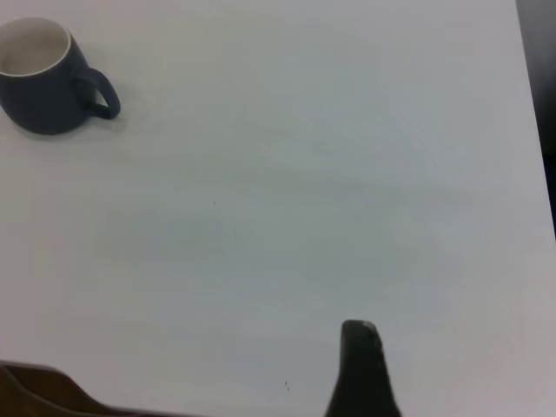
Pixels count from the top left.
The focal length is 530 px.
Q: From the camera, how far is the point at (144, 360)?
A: The camera is 44.9 cm from the point at (144, 360).
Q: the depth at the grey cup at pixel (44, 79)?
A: Looks like 48.6 cm.
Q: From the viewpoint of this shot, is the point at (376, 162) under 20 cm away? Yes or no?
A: No.
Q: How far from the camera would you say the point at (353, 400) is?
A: Depth: 9.2 cm.
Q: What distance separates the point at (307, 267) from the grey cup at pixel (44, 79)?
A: 29.7 cm or so.
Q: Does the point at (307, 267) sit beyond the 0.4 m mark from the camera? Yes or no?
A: Yes.
